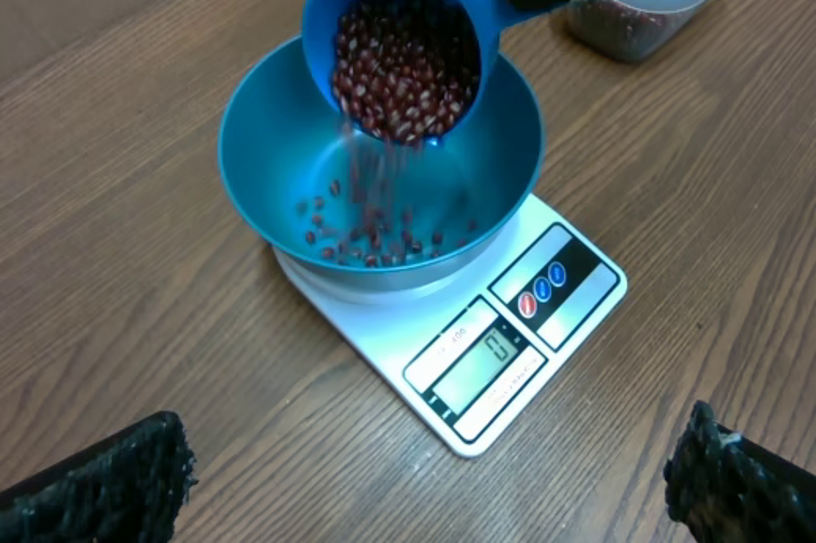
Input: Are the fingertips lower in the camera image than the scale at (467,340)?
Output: yep
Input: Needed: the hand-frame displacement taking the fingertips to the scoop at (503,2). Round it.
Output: 2 cm right, 8 cm up and 14 cm forward
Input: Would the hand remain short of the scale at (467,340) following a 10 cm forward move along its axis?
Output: yep
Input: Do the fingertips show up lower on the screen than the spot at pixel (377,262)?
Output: yep
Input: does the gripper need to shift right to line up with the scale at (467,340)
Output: yep
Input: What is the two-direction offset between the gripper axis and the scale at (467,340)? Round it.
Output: 2 cm right and 10 cm down
